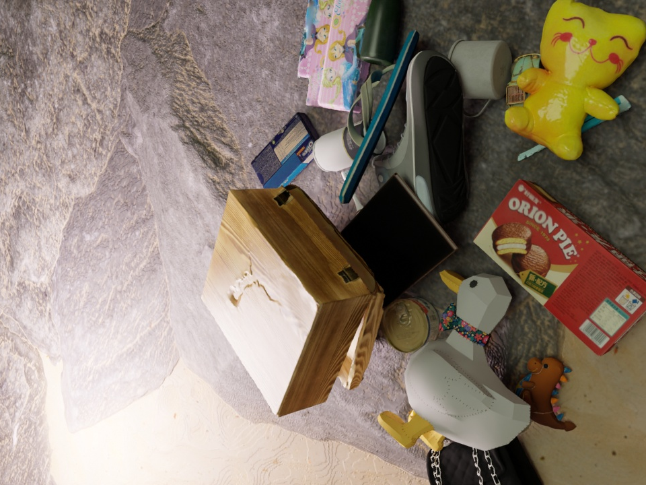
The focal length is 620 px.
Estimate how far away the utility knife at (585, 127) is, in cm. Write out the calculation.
Opposite edges: (517, 157), (628, 100)
True size across the line of sight ≈ 17.1 cm
Apparent size = √((628 - 517)² + (157 - 100)²) = 125 px
Depth = focal length × true size / apparent size = 620 × 17.1 / 125 = 84.8 cm
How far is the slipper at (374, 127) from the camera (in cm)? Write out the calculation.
Opposite edges: (417, 31), (342, 204)
True size across the line of sight ≈ 28.0 cm
Apparent size = √((417 - 342)² + (204 - 31)²) = 189 px
Depth = focal length × true size / apparent size = 620 × 28.0 / 189 = 91.9 cm
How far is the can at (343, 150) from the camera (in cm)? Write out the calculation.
Opposite edges: (314, 161), (384, 133)
True size across the line of sight ≈ 12.5 cm
Apparent size = √((384 - 314)² + (161 - 133)²) = 75 px
Depth = focal length × true size / apparent size = 620 × 12.5 / 75 = 103.3 cm
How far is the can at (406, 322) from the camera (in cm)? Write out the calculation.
Opposite edges: (380, 325), (439, 325)
True size across the line of sight ≈ 9.3 cm
Apparent size = 439 - 380 = 59 px
Depth = focal length × true size / apparent size = 620 × 9.3 / 59 = 97.7 cm
